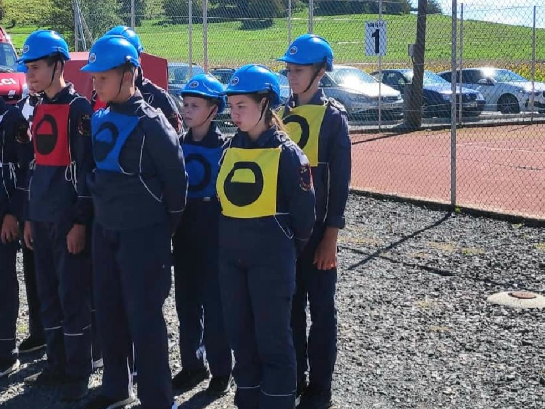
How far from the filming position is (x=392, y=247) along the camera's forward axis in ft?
32.5

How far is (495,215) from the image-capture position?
11.2 metres

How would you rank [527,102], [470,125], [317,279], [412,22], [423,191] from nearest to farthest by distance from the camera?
[317,279] < [423,191] < [412,22] < [470,125] < [527,102]

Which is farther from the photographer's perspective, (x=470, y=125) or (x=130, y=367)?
(x=470, y=125)

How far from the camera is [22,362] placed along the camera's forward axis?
631 centimetres

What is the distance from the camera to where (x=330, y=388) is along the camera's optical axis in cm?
564

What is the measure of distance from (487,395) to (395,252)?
399 centimetres

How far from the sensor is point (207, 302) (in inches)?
222

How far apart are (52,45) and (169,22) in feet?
50.1

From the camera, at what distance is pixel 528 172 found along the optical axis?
50.3 ft

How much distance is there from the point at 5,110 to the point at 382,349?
2.83m

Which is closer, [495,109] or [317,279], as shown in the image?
[317,279]

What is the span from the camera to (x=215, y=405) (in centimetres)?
559

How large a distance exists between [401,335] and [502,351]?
2.27 feet

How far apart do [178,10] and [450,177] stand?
354 inches

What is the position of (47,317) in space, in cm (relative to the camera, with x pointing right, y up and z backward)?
(-133, -66, -580)

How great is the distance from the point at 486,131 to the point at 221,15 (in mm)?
6519

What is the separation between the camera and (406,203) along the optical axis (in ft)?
40.6

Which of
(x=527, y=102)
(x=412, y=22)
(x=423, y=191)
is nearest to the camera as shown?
(x=423, y=191)

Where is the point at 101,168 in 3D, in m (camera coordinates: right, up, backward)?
(-0.86, 0.18, -5.01)

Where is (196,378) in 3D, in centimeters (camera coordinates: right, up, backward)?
(-45, -105, -600)

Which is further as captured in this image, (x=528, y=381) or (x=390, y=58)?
(x=390, y=58)

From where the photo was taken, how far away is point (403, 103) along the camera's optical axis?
848 inches
